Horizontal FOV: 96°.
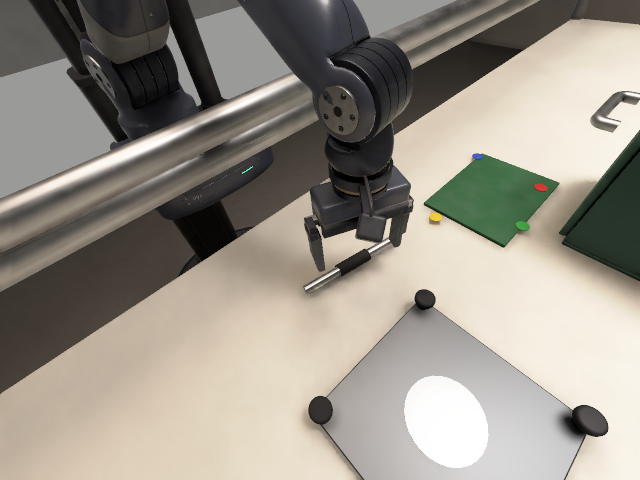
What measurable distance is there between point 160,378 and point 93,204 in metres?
0.249

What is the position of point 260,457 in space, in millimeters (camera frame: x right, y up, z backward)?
(-69, -253, -333)

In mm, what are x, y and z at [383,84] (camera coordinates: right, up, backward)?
(48, 118, -217)

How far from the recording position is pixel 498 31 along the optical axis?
2943 millimetres

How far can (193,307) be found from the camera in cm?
47.1

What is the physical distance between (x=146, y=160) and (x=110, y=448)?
0.357 metres

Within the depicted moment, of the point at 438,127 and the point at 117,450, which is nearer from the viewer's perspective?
the point at 117,450

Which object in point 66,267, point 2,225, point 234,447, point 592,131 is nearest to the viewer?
point 2,225

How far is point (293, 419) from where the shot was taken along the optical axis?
0.355m

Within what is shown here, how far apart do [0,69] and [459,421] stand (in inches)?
251.80

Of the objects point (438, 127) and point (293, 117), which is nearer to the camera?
point (293, 117)

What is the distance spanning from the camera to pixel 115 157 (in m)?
0.333

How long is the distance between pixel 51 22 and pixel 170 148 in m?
0.447

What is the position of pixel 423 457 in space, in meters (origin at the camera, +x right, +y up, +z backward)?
(0.111, -0.234, -0.308)

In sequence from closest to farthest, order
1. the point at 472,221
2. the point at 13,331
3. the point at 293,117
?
the point at 293,117 → the point at 472,221 → the point at 13,331

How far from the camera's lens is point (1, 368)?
123.0 centimetres

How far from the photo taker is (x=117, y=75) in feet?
1.443

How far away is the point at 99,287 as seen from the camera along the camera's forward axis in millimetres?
1461

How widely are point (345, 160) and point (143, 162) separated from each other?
0.250m

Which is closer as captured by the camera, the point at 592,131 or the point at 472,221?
the point at 472,221

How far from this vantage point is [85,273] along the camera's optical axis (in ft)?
5.021

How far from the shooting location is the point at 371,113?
22.4 cm

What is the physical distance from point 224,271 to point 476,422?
423 mm
